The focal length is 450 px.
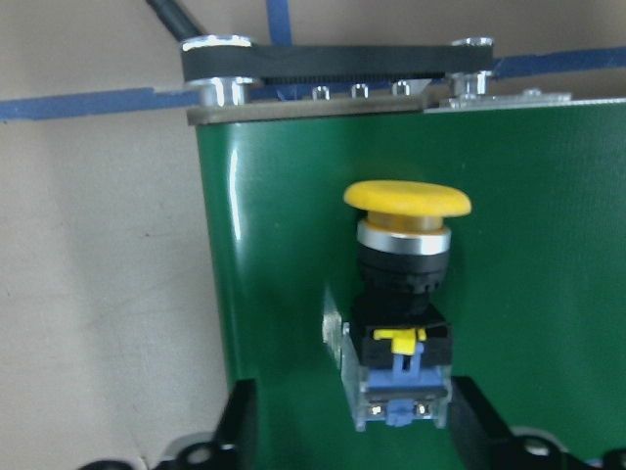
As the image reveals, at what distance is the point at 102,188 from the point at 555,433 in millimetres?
232

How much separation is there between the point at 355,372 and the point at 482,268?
6.3cm

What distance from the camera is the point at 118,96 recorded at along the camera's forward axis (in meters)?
0.212

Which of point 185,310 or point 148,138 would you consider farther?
point 185,310

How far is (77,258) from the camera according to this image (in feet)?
0.745

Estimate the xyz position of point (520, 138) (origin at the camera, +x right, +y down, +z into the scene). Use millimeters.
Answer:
(73, -35, 162)

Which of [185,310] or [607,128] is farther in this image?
[185,310]

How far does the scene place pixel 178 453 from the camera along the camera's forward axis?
10.8cm

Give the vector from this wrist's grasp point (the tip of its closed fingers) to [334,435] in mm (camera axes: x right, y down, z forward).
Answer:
(-5, 21, 19)

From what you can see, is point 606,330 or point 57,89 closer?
point 606,330

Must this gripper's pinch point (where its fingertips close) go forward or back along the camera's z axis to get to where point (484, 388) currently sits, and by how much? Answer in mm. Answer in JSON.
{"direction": "forward", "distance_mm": 23}

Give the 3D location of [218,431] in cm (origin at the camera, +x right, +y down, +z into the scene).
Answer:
(-2.6, 5.3, 12.4)

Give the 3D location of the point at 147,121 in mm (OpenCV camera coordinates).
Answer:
(-80, -55, 216)

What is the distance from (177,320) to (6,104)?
130 mm

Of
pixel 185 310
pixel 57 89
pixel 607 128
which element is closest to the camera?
pixel 607 128

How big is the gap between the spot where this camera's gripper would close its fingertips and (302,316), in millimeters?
34

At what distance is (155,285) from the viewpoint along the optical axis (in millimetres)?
234

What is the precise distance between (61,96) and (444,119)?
6.79 inches

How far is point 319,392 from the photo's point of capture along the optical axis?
0.578 ft

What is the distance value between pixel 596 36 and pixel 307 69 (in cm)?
16.9

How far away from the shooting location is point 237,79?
0.148 metres

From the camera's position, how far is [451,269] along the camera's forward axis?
17.2 cm

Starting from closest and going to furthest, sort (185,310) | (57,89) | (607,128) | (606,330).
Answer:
(607,128), (606,330), (57,89), (185,310)

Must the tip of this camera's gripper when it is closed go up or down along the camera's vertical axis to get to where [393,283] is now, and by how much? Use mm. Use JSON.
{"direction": "up", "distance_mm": 42}

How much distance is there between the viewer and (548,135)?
163mm

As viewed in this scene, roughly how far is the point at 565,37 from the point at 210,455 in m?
0.245

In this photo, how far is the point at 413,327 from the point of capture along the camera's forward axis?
0.150 meters
